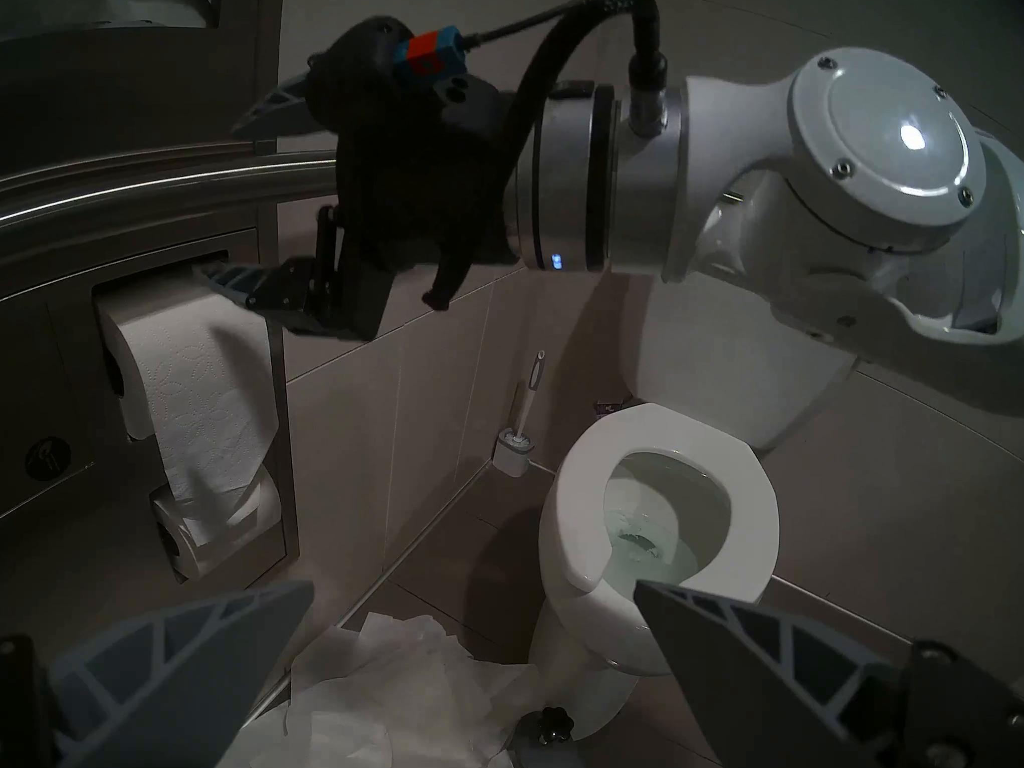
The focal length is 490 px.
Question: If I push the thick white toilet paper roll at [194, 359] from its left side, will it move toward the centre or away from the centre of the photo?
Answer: toward the centre

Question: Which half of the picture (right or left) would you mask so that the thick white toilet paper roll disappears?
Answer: left

